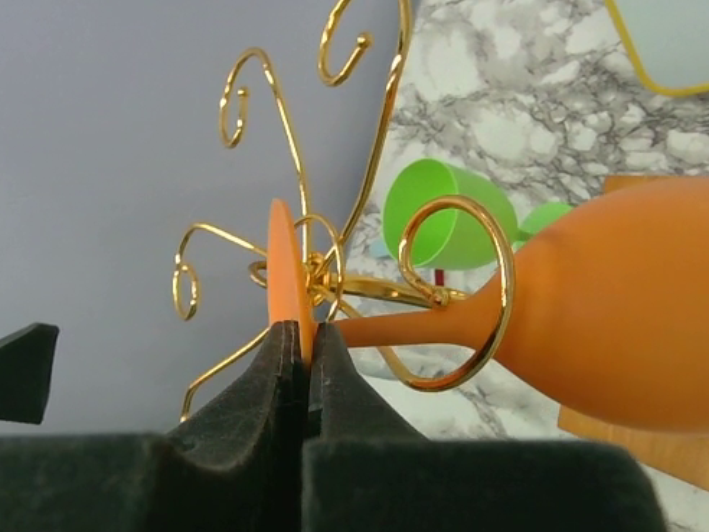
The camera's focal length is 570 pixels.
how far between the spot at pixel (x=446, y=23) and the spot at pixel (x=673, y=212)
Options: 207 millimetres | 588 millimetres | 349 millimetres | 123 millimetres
588 millimetres
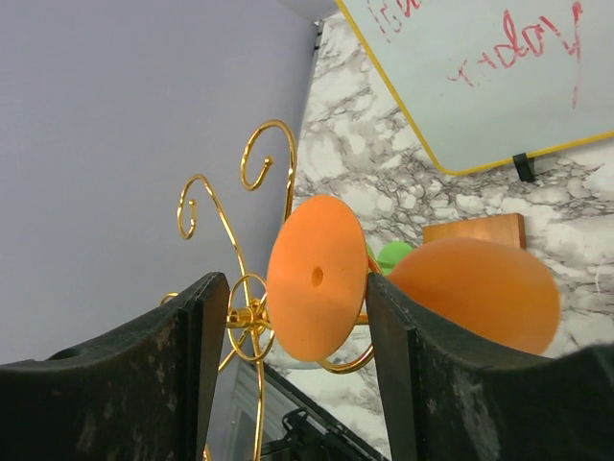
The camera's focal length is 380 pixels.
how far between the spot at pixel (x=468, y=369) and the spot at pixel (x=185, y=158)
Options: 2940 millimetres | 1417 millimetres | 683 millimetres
683 millimetres
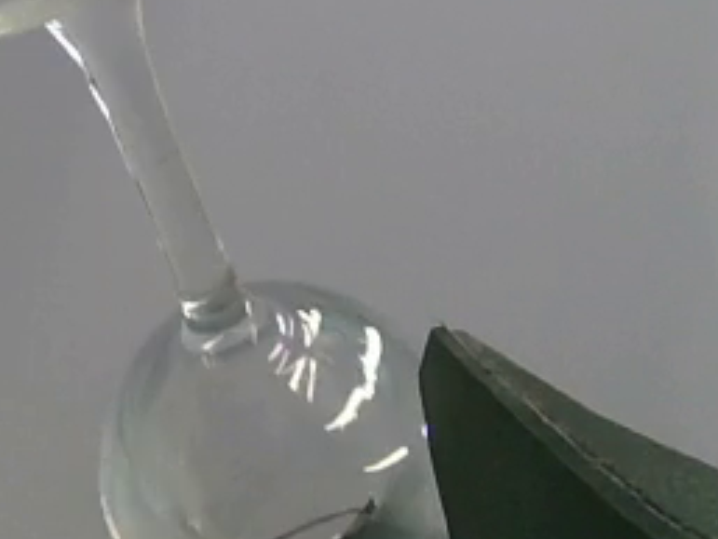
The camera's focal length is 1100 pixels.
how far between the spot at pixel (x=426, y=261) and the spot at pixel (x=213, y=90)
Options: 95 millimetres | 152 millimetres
152 millimetres
